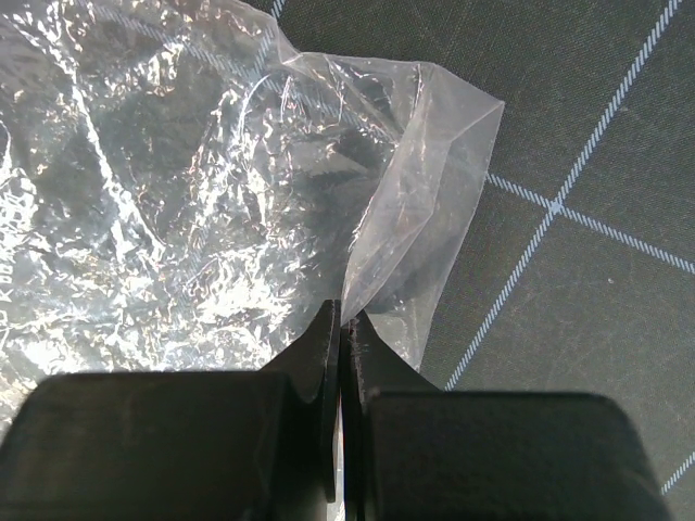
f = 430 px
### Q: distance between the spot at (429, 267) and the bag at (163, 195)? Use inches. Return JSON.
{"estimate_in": 3.8}

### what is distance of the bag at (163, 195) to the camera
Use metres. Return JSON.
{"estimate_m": 0.146}

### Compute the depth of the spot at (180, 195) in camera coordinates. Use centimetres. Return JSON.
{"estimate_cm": 14.6}

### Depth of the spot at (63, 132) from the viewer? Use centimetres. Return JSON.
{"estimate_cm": 14.2}

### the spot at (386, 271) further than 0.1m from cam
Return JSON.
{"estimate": true}

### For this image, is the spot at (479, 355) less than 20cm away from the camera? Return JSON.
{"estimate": true}

